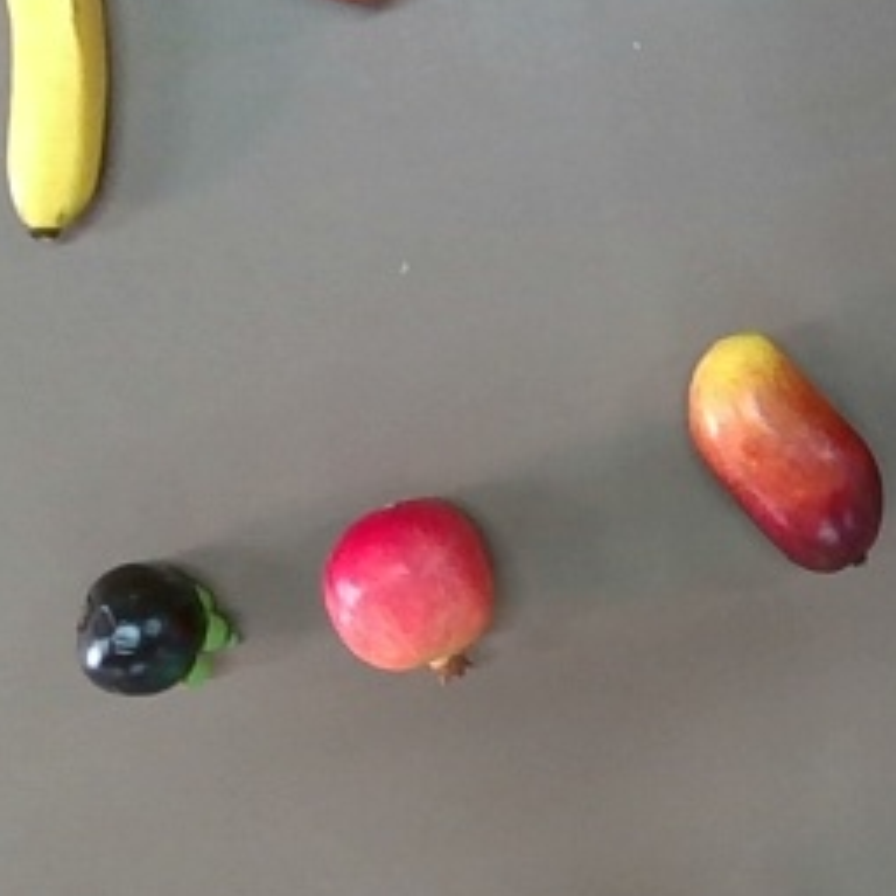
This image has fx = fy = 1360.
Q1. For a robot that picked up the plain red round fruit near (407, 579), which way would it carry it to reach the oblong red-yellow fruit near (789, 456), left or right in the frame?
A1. right

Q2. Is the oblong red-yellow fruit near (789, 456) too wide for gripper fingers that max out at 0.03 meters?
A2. yes

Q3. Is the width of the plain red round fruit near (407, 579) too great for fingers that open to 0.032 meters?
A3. yes

